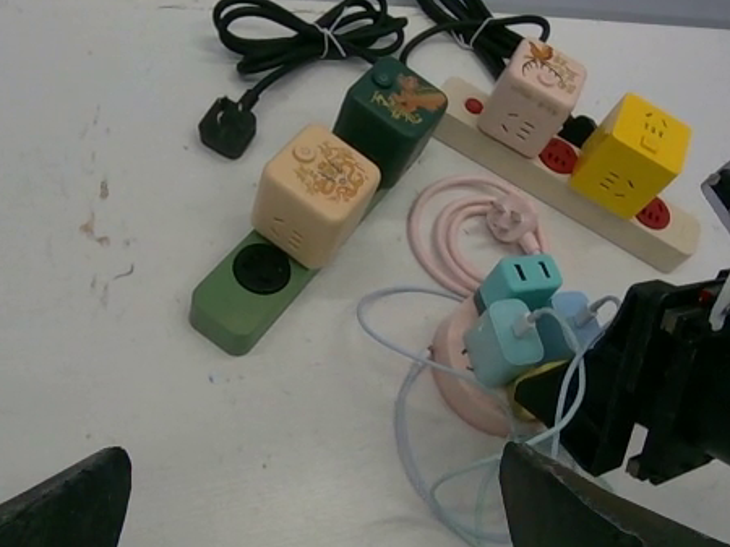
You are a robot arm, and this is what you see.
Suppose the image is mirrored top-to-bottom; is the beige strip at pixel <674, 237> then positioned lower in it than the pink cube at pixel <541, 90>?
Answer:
No
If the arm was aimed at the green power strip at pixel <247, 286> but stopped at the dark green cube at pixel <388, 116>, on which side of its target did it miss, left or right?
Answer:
Right
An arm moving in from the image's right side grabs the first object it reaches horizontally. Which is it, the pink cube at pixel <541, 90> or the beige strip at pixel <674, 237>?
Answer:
The beige strip
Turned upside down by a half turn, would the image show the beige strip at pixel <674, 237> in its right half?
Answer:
No
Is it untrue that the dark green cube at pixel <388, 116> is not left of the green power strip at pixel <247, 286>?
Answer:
No
